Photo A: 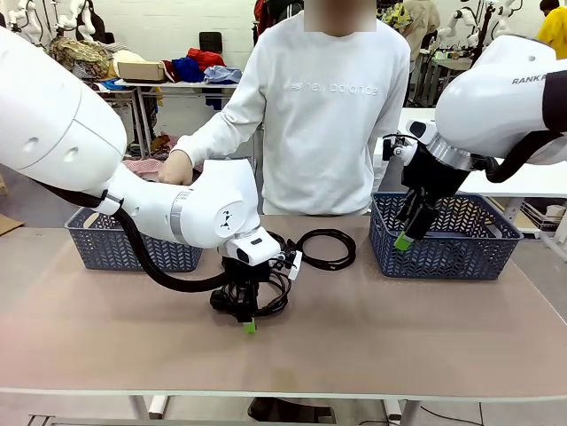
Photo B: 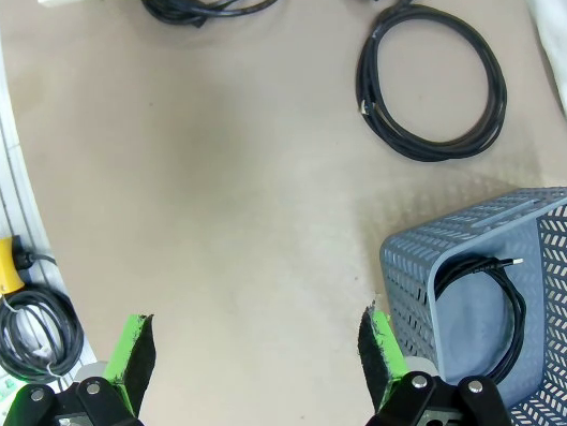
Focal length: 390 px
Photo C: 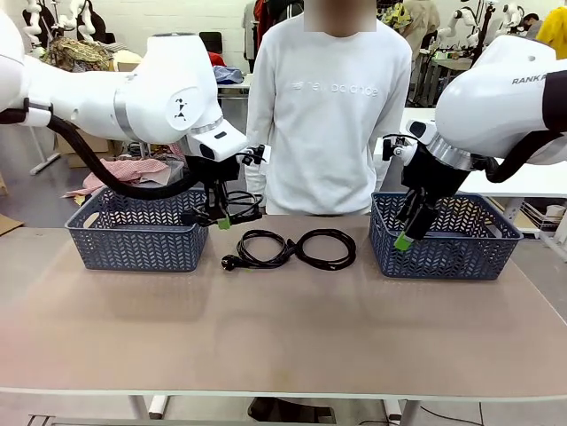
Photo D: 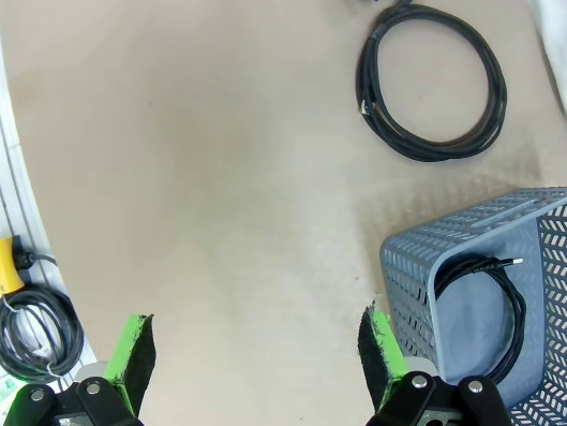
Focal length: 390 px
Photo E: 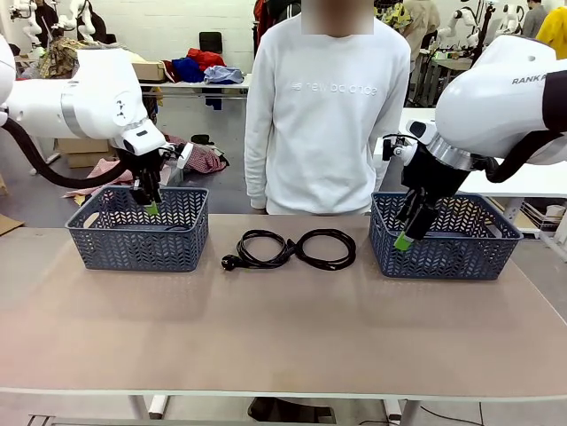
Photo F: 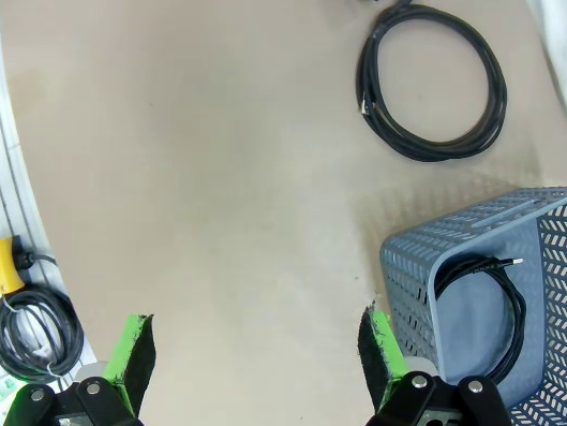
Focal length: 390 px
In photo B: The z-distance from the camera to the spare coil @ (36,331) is 47.1 centimeters.
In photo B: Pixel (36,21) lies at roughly 30.8 centimeters from the camera.
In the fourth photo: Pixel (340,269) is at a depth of 36.5 centimeters.
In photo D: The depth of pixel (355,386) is 38.0 centimeters.
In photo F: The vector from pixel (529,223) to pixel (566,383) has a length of 21.8 centimeters.
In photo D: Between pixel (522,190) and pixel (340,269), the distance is 21.8 centimeters.
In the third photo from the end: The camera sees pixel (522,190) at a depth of 36.3 centimeters.
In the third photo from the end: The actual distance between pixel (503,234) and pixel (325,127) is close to 23.0 centimeters.
